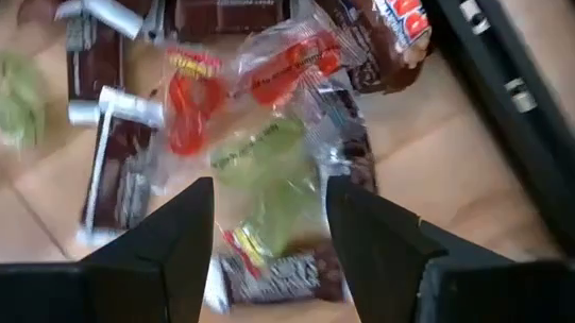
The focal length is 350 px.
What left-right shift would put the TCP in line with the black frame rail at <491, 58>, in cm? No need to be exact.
right by 9 cm
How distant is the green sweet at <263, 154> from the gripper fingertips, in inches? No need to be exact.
2 in
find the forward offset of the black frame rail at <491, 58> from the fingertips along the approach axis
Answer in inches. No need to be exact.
2 in
